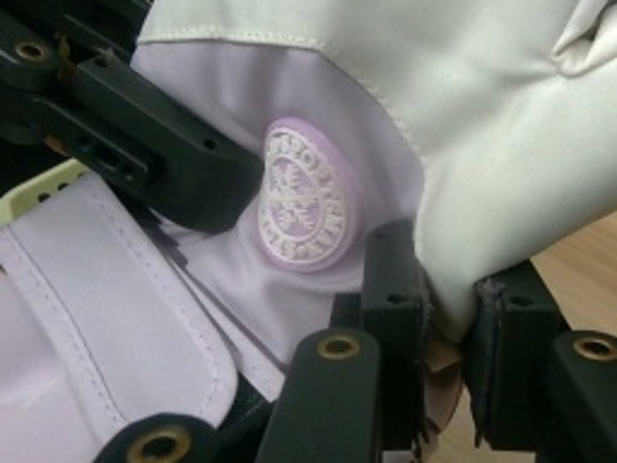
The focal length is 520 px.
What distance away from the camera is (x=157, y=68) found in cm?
10.2

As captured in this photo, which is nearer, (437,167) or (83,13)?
(437,167)

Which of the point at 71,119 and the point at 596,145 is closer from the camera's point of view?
the point at 596,145

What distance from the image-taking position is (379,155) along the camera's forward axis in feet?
0.31

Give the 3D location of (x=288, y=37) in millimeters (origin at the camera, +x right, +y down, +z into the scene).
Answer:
(-3, -32, 89)

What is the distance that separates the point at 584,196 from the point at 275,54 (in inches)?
2.21

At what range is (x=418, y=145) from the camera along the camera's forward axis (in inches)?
3.59

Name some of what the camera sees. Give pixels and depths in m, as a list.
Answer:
- round lilac rubber badge (309, 196): 0.097 m

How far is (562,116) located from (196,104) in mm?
64

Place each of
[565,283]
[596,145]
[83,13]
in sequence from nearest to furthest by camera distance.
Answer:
[596,145], [83,13], [565,283]

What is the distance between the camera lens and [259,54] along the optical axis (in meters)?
0.09

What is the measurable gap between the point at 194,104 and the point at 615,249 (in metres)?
0.31

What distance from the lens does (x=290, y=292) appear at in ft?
0.35

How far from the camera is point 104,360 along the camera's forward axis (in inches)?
4.13

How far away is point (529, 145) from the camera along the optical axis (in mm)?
77

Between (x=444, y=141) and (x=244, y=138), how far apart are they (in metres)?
0.04

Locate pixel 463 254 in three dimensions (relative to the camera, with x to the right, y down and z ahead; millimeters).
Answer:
(27, 4, 87)

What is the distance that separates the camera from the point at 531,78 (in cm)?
7.5
